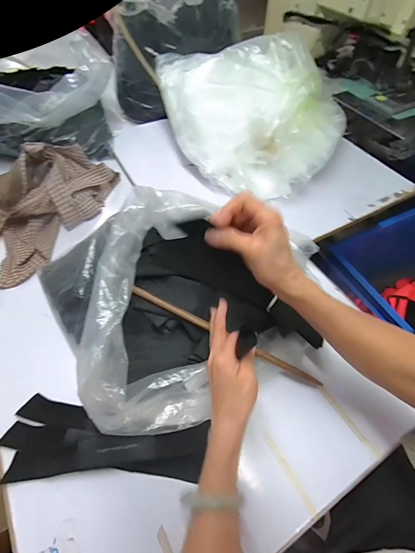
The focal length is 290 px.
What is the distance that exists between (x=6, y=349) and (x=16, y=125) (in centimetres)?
53.3

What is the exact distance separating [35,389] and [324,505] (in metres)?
0.45

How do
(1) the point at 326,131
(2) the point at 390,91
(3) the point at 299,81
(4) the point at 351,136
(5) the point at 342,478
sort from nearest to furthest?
(5) the point at 342,478, (3) the point at 299,81, (1) the point at 326,131, (2) the point at 390,91, (4) the point at 351,136

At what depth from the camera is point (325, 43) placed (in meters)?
0.87

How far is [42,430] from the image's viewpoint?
41.2 centimetres

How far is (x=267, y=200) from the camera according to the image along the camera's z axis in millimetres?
659

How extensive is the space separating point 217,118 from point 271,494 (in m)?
0.68

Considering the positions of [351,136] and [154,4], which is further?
[351,136]

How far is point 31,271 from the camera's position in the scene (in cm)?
57.3

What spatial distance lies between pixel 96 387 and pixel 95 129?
71.0cm

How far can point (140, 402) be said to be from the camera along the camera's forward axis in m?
0.39

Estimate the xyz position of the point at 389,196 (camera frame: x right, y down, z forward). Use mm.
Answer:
(448, -197, 701)

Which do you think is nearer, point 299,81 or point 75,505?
point 75,505

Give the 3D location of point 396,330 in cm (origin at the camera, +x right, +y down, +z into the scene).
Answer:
(21.0, 6.0, 31.7)

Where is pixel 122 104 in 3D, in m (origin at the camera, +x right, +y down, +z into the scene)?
(-0.257, -0.522, 0.864)

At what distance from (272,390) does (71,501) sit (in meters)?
0.31

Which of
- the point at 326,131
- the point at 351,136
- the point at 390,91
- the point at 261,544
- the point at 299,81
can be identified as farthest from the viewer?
the point at 351,136

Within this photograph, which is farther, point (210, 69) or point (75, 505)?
point (210, 69)

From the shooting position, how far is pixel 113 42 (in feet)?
2.60

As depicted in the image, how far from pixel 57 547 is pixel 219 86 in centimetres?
81.7

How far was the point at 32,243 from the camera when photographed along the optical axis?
600mm

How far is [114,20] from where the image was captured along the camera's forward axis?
75.2 cm

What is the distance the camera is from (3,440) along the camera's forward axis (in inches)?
15.85
